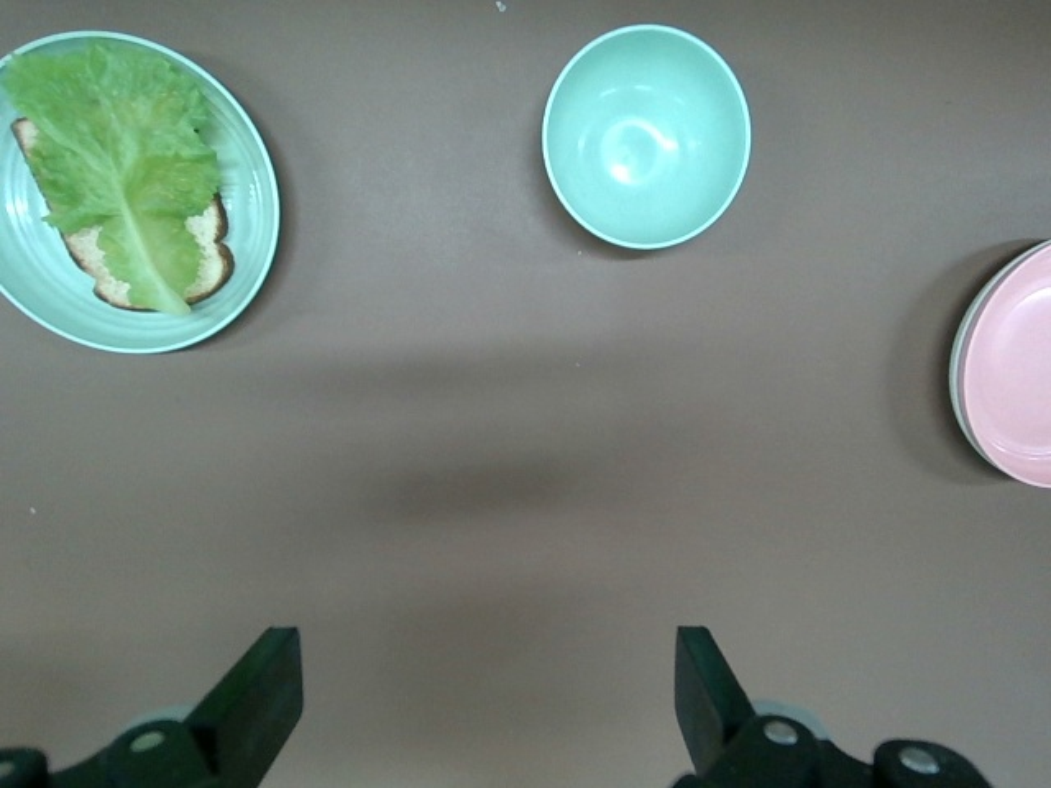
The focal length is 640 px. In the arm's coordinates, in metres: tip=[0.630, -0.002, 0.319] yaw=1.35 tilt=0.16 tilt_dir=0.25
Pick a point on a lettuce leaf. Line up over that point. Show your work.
Lettuce leaf: pixel (122, 163)
Spot straight below the gripper: (484, 386)
Error right in the picture ≈ -0.220 m
Error up in the picture ≈ 0.159 m
Picture right, in the arm's axes = (cos(yaw), sin(yaw)) = (cos(1.35), sin(1.35)) = (0.219, 0.976)
Picture up, in the arm's axes = (-sin(yaw), cos(yaw)) = (-0.976, 0.219)
Move = error right × picture right + error up × picture up = -0.220 × (0.219, 0.976) + 0.159 × (-0.976, 0.219) = (-0.203, -0.180) m
New position = tip + move = (0.630, -0.002) + (-0.203, -0.180) = (0.427, -0.182) m
Length of the move = √((-0.203)² + (-0.180)²) = 0.271 m
Already lined up (within 0.02 m)? 0.271 ≥ 0.02, so no
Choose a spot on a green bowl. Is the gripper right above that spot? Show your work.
Green bowl: pixel (647, 130)
Spot straight below the gripper: (484, 386)
Error right in the picture ≈ 0.120 m
Error up in the picture ≈ 0.179 m
Picture right, in the arm's axes = (cos(yaw), sin(yaw)) = (cos(1.35), sin(1.35)) = (0.219, 0.976)
Picture up, in the arm's axes = (-sin(yaw), cos(yaw)) = (-0.976, 0.219)
Move = error right × picture right + error up × picture up = 0.120 × (0.219, 0.976) + 0.179 × (-0.976, 0.219) = (-0.148, 0.156) m
New position = tip + move = (0.630, -0.002) + (-0.148, 0.156) = (0.482, 0.154) m
Length of the move = √((-0.148)² + 0.156²) = 0.215 m
Lined up (within 0.02 m)? 0.215 ≥ 0.02, so no
